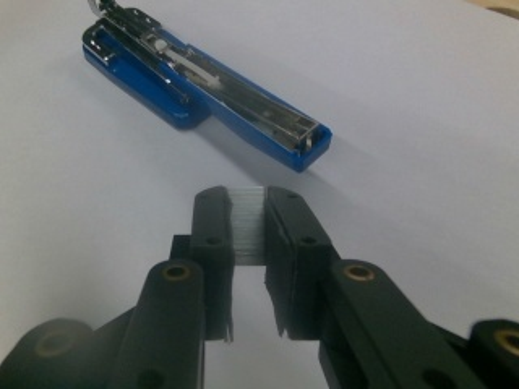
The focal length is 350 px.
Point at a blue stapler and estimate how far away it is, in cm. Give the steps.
Location: (179, 81)
Endpoints: (175, 127), (216, 61)
Apparent size = √((216 − 175)² + (127 − 61)²) = 78 px
Real size ≈ 4.7 cm
Depth = focal length × real size ÷ apparent size = 350 × 4.7 ÷ 78 = 21.1 cm
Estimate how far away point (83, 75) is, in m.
0.271
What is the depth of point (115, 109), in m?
0.246
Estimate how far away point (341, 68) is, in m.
0.234
